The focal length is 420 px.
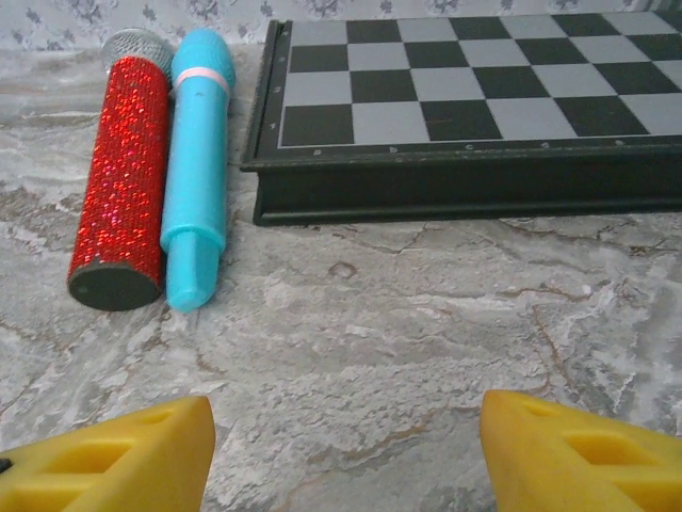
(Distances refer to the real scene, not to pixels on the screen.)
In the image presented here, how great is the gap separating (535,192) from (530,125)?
3.8 centimetres

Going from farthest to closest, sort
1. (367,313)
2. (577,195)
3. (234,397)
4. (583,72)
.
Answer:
(583,72) → (577,195) → (367,313) → (234,397)

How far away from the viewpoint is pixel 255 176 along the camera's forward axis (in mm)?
269

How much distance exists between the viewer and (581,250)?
0.225 meters

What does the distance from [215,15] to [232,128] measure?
0.183m

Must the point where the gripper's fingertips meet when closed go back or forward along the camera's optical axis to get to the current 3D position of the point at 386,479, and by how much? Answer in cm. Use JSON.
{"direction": "forward", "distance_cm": 6.5}

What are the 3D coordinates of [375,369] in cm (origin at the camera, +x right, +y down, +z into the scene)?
(1.5, 5.1, 18.6)

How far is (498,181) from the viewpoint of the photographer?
0.221 m

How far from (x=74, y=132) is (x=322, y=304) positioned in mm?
244

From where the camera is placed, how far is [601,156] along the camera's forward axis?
0.210 m

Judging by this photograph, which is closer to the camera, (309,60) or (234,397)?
(234,397)

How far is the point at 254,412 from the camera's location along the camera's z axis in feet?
0.577

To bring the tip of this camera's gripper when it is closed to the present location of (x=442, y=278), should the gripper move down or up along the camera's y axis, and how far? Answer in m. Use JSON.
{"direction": "up", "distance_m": 0.024}

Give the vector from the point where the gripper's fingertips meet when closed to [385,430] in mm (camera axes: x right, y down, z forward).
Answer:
(16, 36, 76)

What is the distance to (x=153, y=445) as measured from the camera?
69mm

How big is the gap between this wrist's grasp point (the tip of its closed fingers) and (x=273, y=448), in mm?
89

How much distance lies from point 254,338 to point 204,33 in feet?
0.774

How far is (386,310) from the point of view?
8.06 inches

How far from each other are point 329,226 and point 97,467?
0.180m

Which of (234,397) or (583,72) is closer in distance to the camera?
(234,397)

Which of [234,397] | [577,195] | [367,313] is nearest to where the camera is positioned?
[234,397]

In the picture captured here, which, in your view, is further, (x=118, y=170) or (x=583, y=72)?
(x=583, y=72)

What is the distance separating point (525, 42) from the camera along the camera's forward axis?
293 mm

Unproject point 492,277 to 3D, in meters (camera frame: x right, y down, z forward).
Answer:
(0.078, 0.011, 0.215)

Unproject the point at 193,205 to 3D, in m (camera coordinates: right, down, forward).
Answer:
(-0.076, -0.026, 0.210)

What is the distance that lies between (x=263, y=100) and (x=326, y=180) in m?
0.072

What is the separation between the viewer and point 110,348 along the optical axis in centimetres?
19.6
